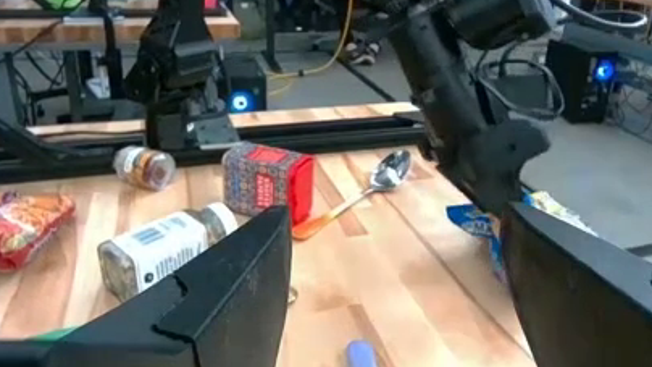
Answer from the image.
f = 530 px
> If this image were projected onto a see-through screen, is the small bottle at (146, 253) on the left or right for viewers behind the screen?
Right
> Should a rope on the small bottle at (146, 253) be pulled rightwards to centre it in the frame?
Yes
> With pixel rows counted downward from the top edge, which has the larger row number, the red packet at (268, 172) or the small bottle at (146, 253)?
The small bottle
